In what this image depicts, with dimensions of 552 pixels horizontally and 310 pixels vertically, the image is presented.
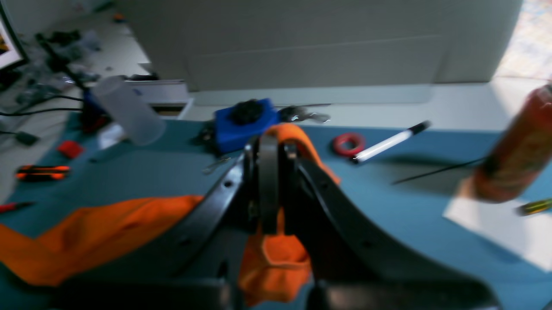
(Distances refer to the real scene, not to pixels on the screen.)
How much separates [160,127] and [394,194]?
490 mm

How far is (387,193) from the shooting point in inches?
13.88

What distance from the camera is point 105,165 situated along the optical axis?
0.50 metres

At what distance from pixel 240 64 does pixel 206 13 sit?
0.12 m

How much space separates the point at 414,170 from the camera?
0.37 m

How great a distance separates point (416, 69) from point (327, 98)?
0.611 feet

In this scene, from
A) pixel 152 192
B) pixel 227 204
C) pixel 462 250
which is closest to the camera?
pixel 227 204

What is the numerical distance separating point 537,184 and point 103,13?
1556mm

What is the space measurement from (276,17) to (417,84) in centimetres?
32.0

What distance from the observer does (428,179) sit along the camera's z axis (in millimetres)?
358

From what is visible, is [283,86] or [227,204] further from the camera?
[283,86]

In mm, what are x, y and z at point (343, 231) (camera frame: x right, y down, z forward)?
(17, 20, 61)

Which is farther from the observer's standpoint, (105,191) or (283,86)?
(283,86)

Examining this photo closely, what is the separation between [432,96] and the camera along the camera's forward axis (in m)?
0.46

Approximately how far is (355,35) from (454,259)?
0.40 m

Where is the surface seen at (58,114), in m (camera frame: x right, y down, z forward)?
(-0.600, -0.113, 0.643)

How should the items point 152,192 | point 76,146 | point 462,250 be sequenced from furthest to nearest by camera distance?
point 76,146
point 152,192
point 462,250

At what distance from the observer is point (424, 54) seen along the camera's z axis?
454 mm

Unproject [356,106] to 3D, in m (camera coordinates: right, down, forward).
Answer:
(0.161, -0.098, 0.476)

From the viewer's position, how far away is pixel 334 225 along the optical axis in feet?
0.21

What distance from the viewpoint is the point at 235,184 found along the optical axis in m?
0.08

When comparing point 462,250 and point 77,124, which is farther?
point 77,124

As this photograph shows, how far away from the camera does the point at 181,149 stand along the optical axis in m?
0.49
